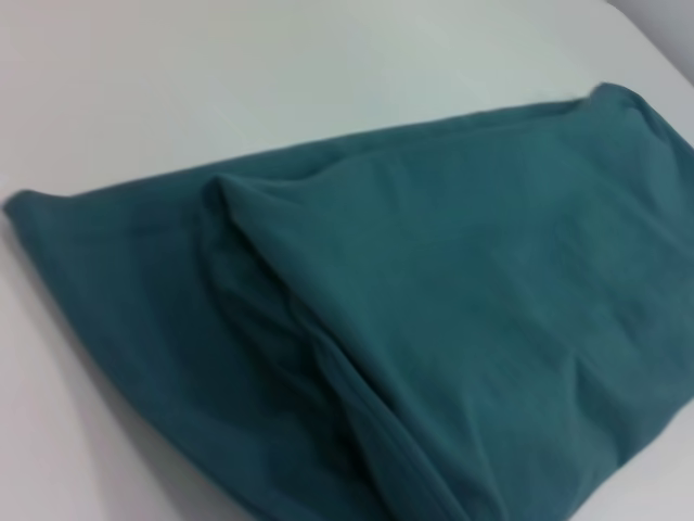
What's the camera's distance to the spot at (462, 315)? -> About 34.3 centimetres.
Does the spot at (538, 193) sit beyond the 24 centimetres mark from the camera? -> yes
Quick one: the spot at (690, 268) nearer the lens than the spot at (409, 485)? -> no
